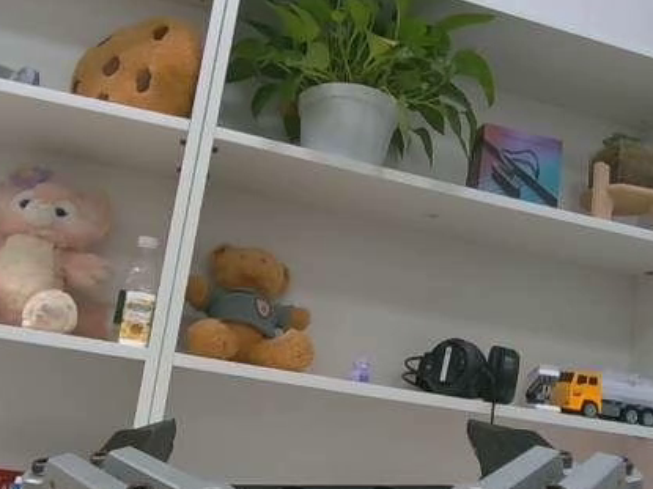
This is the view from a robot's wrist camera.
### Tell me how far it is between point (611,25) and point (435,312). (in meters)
That's roughly 0.84 meters.

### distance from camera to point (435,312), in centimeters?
I'd estimate 124 centimeters.

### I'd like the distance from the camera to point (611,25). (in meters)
It's roughly 1.52 meters from the lens.

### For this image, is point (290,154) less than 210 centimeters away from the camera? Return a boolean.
True

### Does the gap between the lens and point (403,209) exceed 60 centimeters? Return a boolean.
True

